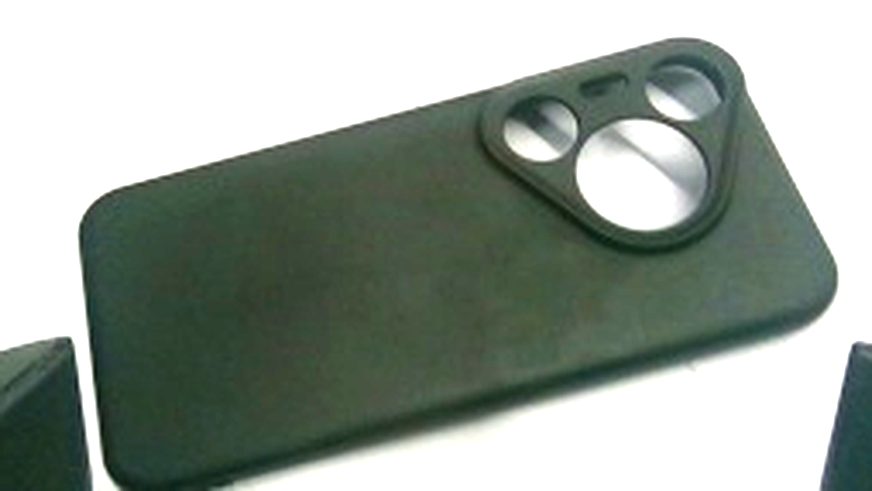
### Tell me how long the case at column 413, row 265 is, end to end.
0.162 metres

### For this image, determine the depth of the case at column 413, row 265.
0.168 metres

